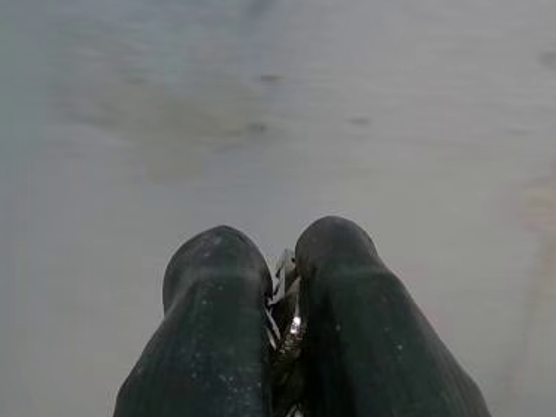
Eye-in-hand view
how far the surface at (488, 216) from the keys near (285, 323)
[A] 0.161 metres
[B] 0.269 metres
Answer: B
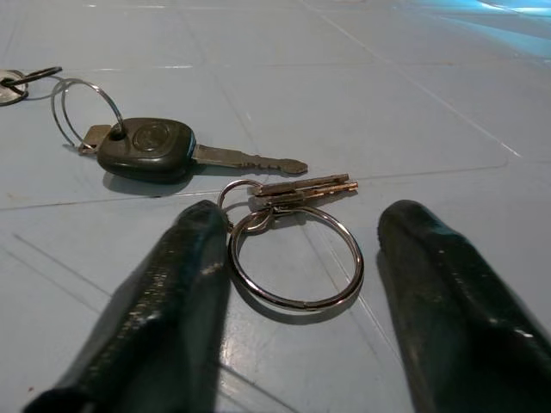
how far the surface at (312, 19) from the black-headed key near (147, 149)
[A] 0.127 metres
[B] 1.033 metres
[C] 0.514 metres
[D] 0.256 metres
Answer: D
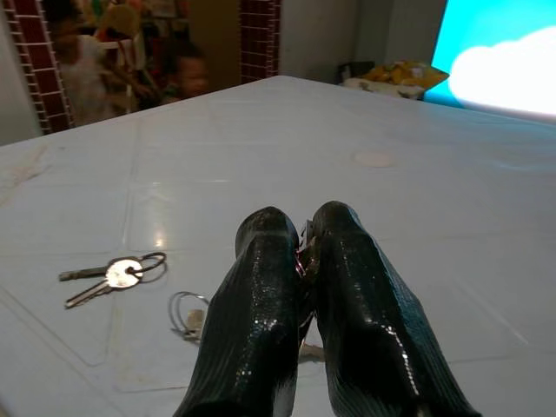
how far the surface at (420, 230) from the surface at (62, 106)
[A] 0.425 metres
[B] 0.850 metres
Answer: B
